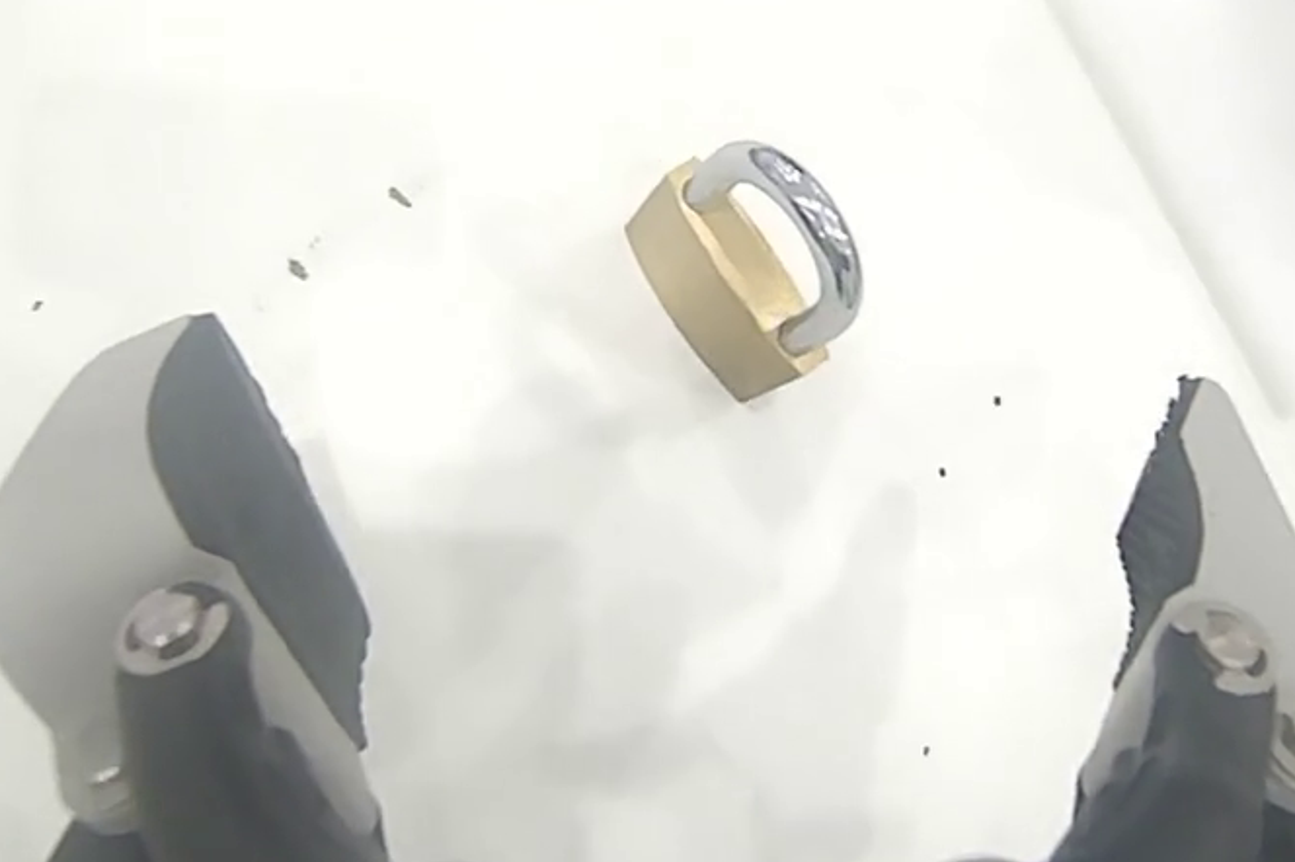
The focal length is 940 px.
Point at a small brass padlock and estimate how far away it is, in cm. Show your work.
Location: (749, 272)
Opposite edges: (687, 162), (822, 363)
Size in pixels = sqrt((822 - 687)^2 + (363 - 162)^2) = 242 px
Actual size: about 4.2 cm
Depth = focal length * actual size / size in pixels = 940 * 4.2 / 242 = 16.3 cm
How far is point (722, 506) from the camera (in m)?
0.189
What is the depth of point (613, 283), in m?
0.190
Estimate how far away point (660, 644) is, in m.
0.179
